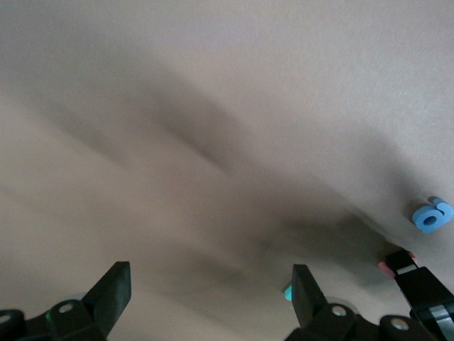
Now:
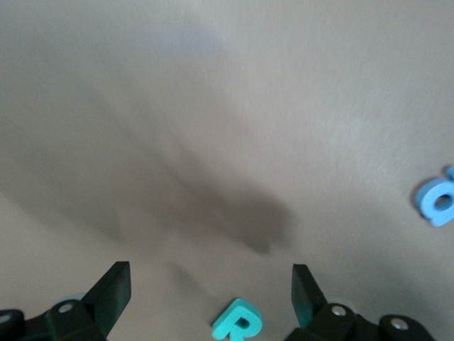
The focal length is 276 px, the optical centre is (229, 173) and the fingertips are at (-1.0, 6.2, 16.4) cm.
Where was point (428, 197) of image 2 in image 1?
[420, 217]
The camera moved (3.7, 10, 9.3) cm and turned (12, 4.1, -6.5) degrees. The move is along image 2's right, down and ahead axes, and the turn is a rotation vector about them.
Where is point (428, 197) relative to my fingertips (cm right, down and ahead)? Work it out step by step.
Match in image 1: (420, 217)
Lens distortion: small
Without the rotation = (420, 217) rotated by (-12, -4.1, 6.5) degrees = (394, 297)
Shift in y = 297 - 197 = 100 px
Pixels from centre = 297 - 173 = 124 px
Depth = (focal length * move down - pixels from centre * move ahead) / shift = (276 * 10 - 124 * 9.3) / 100 = (2760 - 1153.2) / 100 = 1606.8 / 100 = 16.1 cm
Right of the camera ≈ 11.8 cm
Down from the camera ≈ 1.4 cm
From the fingertips = (right, down, depth) - fingertips = (11.8, 1.4, 16.1) - (-1.0, 6.2, 16.4) = (12.8, -4.8, -0.3) cm
Would closing now pinch that exact spot? no
